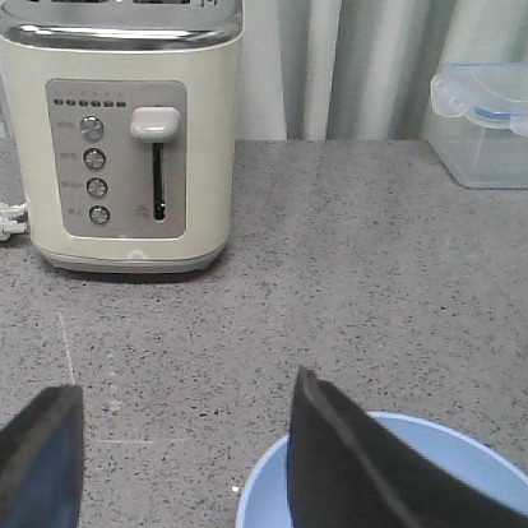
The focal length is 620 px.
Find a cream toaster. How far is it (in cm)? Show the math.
Location: (123, 86)
Opposite edges: (14, 136), (234, 136)
Size in pixels = 234 − 14 = 220 px
Real size ≈ 14.1 cm
Depth = focal length × real size / size in pixels = 620 × 14.1 / 220 = 39.7 cm
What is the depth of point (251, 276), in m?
0.477
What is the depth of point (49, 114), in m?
0.383
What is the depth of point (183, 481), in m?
0.333
